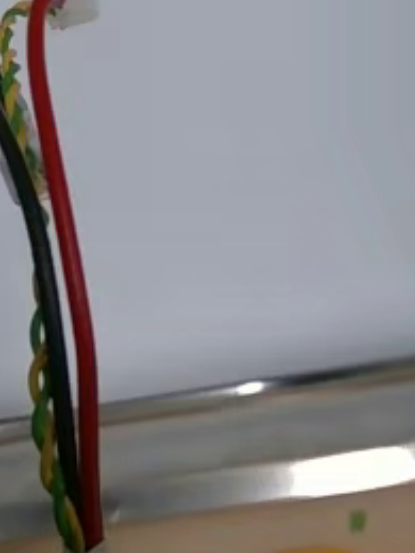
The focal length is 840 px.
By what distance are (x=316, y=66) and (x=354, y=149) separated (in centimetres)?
2.6

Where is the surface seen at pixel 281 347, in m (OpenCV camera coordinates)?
(0.022, 0.021, 0.257)

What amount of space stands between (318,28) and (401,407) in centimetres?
11.0

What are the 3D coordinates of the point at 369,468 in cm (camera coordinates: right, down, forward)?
(4.4, 5.3, 23.9)

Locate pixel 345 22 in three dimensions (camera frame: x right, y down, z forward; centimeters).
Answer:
(3.7, -6.9, 23.3)

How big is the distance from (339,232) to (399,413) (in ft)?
0.178

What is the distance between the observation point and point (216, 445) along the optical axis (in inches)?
9.59

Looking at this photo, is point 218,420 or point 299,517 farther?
point 299,517

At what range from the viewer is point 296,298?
0.831 feet

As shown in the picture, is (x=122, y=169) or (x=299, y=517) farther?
(x=299, y=517)

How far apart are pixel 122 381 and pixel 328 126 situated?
9.6cm

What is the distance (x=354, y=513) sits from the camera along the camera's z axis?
0.918ft

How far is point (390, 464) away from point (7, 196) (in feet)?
0.426

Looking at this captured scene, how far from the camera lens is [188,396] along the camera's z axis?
25.6 centimetres

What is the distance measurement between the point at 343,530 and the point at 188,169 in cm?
13.0

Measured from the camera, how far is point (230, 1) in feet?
0.746

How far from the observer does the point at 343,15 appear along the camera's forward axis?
232 millimetres

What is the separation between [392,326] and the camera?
26.0 cm

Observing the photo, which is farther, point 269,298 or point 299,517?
point 299,517

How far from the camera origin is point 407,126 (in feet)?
0.799

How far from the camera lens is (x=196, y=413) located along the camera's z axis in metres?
0.253
